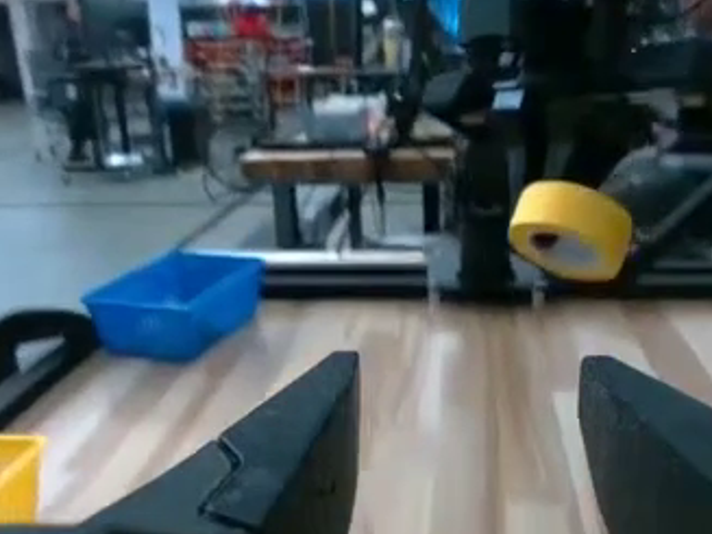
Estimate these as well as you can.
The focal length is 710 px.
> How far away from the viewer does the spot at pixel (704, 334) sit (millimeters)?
roughly 635 millimeters
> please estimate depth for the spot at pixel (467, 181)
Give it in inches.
roughly 28 inches
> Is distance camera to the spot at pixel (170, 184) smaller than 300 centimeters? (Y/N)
N
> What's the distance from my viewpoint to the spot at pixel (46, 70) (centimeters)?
roughly 518 centimeters
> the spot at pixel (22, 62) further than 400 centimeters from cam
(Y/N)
Y
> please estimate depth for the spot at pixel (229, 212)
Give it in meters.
roughly 4.52 meters
